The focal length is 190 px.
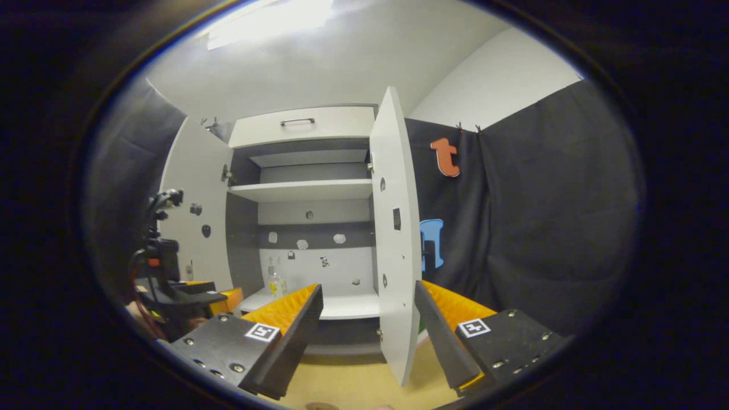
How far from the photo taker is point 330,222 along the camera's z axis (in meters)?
0.790

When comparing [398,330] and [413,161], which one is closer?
[398,330]

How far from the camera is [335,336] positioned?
0.594 meters

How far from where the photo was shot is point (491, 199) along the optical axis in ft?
3.313

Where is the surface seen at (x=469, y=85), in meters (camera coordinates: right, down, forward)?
(1.018, -1.383, 1.183)

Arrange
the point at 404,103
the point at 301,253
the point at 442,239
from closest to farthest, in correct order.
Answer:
the point at 301,253 → the point at 442,239 → the point at 404,103

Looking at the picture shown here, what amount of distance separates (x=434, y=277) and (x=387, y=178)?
2.707ft

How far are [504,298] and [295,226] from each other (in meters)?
1.286

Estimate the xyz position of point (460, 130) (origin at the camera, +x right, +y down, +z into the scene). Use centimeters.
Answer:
(70.0, -66.5, 110.3)

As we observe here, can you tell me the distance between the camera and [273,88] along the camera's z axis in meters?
1.491

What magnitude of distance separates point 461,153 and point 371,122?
0.783 m

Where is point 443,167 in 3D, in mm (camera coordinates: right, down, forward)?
(465, -284, 998)

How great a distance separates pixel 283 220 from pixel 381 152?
58.0 cm

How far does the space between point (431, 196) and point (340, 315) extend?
803 millimetres

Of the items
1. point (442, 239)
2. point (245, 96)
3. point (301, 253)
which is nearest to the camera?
point (301, 253)

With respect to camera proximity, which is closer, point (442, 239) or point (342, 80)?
point (442, 239)

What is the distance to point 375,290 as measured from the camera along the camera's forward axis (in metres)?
0.763

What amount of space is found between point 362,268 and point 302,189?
1.552 feet

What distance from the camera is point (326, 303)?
602 mm

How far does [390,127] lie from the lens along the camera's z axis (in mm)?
325

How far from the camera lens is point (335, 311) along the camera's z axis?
1.747 ft

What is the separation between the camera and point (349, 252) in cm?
78.6

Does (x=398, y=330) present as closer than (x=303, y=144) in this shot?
Yes
